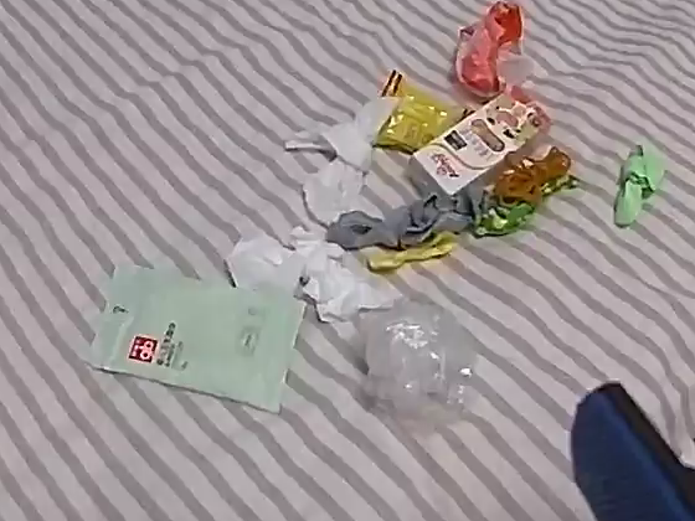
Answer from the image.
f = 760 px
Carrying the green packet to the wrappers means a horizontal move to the right in the frame.
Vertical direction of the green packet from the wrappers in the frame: down
